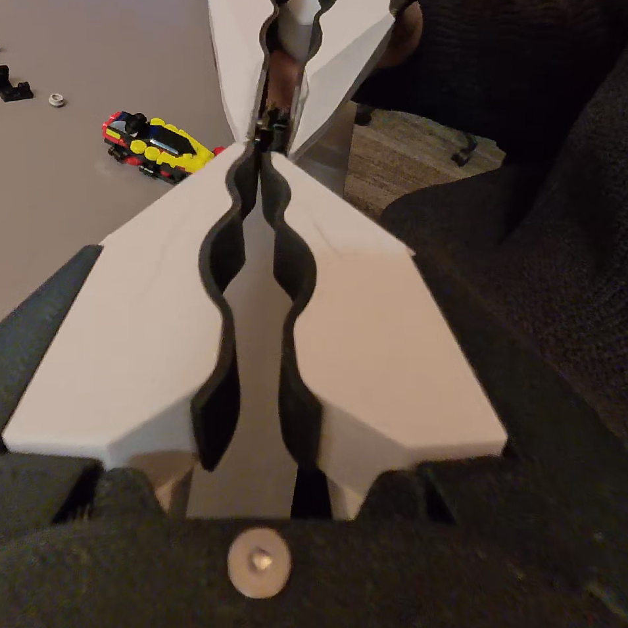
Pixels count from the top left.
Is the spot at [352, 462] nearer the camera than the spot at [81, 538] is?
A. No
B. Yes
A. No
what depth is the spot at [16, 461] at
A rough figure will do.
6 centimeters
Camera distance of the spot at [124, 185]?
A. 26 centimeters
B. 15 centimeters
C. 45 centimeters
A. 26 centimeters
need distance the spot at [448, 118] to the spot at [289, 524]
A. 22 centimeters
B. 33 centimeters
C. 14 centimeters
B. 33 centimeters
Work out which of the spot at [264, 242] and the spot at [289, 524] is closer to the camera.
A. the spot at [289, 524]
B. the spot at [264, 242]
A. the spot at [289, 524]
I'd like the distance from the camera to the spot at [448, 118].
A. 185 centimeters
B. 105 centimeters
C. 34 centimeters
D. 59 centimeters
C. 34 centimeters
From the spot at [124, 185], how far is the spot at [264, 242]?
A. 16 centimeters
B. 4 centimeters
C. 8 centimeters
C. 8 centimeters
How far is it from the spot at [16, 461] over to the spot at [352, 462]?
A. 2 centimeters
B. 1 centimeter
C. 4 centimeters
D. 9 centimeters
C. 4 centimeters
